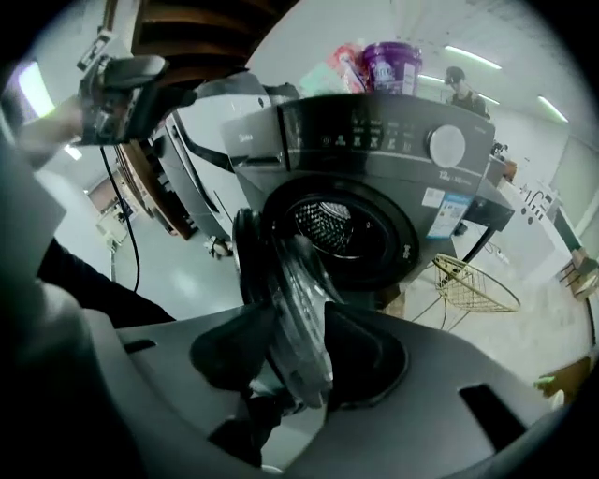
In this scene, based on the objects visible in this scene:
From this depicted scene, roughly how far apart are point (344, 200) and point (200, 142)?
0.63 meters

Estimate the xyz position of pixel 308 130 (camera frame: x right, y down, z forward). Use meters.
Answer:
(0.012, -0.190, 0.218)

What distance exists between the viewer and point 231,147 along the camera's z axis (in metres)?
0.31

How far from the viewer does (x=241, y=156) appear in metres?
0.32

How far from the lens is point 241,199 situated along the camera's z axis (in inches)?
24.74

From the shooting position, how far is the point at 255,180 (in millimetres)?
360

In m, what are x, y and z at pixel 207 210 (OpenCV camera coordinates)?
(-0.544, -0.149, 0.725)

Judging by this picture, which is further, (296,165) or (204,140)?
(204,140)

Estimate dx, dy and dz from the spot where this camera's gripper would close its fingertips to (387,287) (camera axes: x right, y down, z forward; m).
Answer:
(0.313, 0.128, 0.334)

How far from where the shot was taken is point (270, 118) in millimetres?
225

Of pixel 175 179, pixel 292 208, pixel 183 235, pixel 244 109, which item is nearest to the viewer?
pixel 244 109

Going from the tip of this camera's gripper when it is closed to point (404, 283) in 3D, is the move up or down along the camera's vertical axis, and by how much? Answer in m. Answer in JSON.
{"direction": "down", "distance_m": 0.105}

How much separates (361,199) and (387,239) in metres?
0.13

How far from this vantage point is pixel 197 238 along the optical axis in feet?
4.21

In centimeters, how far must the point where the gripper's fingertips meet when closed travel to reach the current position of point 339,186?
24.4

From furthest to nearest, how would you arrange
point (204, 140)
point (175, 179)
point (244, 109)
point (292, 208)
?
1. point (175, 179)
2. point (204, 140)
3. point (292, 208)
4. point (244, 109)

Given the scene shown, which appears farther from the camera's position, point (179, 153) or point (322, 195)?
point (179, 153)

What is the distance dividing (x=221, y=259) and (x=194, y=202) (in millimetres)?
552

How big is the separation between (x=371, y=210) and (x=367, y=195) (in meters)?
0.04

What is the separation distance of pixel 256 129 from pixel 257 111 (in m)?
0.04

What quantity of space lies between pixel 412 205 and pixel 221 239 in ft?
3.68

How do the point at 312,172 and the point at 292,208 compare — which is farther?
the point at 292,208

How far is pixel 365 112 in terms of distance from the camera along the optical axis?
6.48 inches

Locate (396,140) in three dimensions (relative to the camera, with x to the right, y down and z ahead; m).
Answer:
(0.149, -0.151, 0.173)

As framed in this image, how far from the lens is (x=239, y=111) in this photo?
0.24 metres

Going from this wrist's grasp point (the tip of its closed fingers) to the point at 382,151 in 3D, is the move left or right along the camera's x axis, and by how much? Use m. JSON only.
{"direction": "right", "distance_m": 0.140}

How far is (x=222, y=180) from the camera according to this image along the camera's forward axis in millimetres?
572
